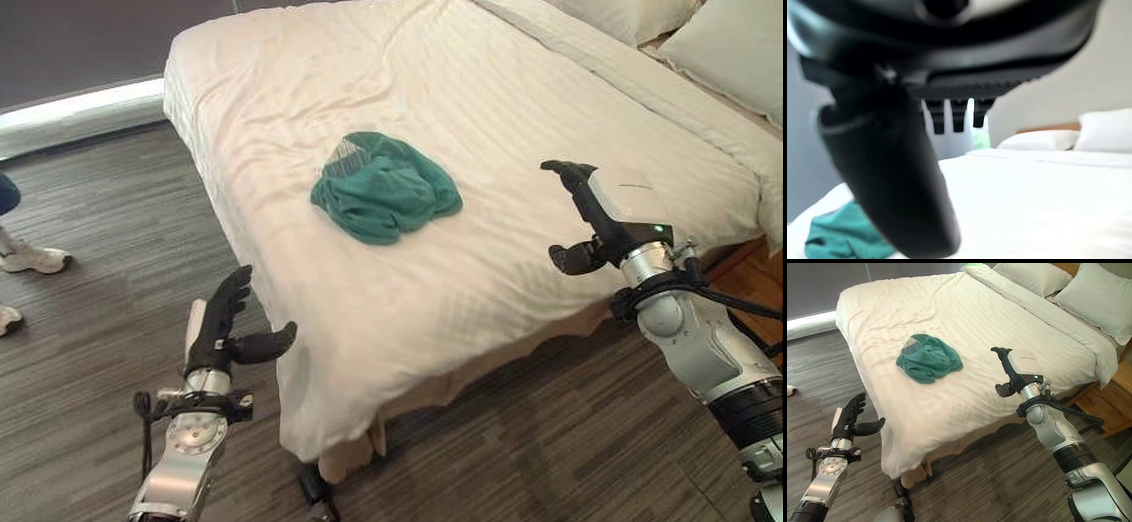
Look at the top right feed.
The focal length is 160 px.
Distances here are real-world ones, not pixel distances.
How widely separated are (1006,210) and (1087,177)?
0.322m

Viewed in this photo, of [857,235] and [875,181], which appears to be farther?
[857,235]

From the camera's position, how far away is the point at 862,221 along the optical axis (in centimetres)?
33.4

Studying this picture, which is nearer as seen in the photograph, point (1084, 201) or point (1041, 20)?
point (1041, 20)

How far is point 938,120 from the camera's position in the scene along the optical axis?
0.154m

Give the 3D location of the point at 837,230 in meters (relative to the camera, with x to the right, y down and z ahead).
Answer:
(-0.241, 0.189, 0.320)

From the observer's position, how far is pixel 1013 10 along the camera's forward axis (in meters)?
0.051

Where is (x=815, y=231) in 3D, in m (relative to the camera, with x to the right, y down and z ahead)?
(-0.291, 0.195, 0.326)

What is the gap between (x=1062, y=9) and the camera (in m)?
0.050

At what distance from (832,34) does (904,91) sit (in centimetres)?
2.7

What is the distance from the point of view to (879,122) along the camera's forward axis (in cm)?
5.8

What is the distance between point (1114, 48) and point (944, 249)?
1.444 meters

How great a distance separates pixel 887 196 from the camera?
64mm

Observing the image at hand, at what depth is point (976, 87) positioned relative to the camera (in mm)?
77

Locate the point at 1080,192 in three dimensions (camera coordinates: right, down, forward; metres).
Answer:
(0.310, 0.149, 0.418)

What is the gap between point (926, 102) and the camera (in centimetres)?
12.5

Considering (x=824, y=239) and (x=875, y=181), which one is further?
(x=824, y=239)

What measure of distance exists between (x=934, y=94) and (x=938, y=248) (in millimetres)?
75

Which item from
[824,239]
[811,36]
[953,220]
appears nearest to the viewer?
[811,36]

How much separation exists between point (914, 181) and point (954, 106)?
0.090m

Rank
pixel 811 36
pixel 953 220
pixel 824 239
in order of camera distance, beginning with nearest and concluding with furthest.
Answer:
pixel 811 36
pixel 953 220
pixel 824 239

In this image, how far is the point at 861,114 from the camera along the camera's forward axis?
0.057m

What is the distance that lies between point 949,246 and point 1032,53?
9.0 centimetres
